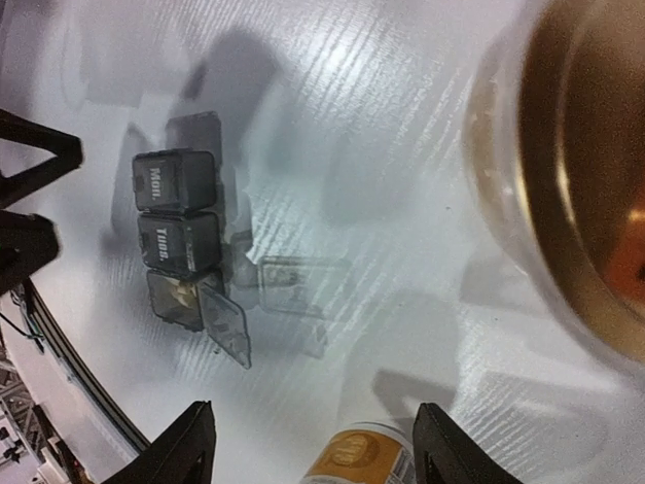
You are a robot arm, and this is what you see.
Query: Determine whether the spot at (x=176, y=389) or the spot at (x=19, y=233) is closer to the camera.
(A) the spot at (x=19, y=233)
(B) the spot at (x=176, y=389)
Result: A
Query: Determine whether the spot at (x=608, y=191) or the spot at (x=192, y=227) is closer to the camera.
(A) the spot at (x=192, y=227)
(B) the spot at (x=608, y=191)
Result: B
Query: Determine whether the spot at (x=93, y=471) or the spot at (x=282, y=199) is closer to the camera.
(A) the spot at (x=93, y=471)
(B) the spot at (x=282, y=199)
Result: B
